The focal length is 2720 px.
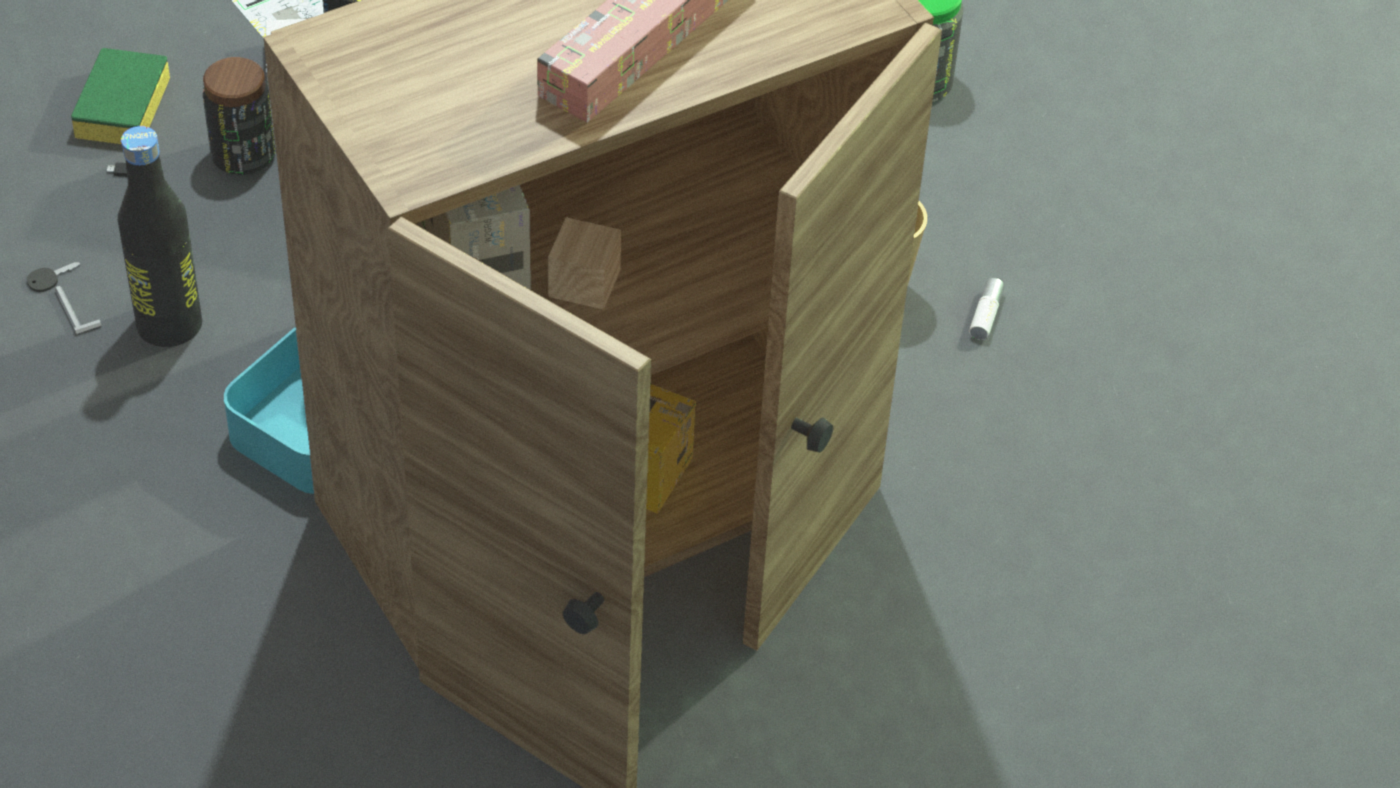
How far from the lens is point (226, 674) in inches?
88.07

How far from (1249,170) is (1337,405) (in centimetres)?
30.8

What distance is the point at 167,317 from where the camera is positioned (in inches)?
96.22

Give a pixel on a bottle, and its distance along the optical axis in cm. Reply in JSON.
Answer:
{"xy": [156, 247], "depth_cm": 237.7}

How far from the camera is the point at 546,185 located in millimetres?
2233

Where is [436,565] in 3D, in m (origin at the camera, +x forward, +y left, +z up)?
(2.094, 0.203, -0.132)

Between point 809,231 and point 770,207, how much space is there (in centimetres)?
30.9

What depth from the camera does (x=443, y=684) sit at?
7.260 ft

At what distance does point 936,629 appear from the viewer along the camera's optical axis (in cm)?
229.3

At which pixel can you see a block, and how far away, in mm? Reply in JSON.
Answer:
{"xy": [584, 263], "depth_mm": 2119}

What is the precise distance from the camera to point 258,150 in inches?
102.36

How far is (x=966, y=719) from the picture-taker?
2234mm

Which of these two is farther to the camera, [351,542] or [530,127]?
[351,542]

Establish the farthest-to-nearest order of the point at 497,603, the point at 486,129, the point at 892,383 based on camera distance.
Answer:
the point at 892,383
the point at 497,603
the point at 486,129

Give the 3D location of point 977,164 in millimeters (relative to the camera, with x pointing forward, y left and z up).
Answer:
(2669, -272, 225)

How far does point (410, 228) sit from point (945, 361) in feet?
2.57

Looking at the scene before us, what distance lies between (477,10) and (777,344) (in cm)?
32.8

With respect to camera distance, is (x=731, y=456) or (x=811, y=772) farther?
(x=731, y=456)

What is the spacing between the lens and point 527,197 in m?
2.23
